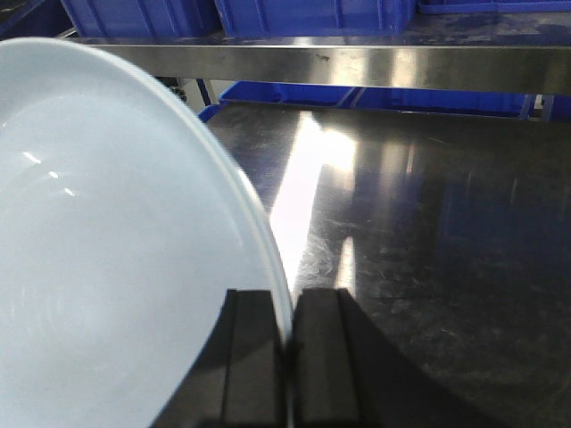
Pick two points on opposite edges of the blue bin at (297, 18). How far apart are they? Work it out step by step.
Actual span ≈ 34.0 cm
Edge pixels: (221, 18), (410, 18)
Span in pixels = 410 − 221 = 189 px
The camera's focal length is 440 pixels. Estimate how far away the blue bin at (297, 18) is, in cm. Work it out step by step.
Depth = focal length × actual span / span in pixels = 440 × 34.0 / 189 = 79.2 cm
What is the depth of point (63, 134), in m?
0.170
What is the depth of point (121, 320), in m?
0.168
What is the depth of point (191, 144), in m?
0.138
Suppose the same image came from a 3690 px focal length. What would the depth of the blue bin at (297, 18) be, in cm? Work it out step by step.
Depth = focal length × actual span / span in pixels = 3690 × 34.0 / 189 = 663.8 cm
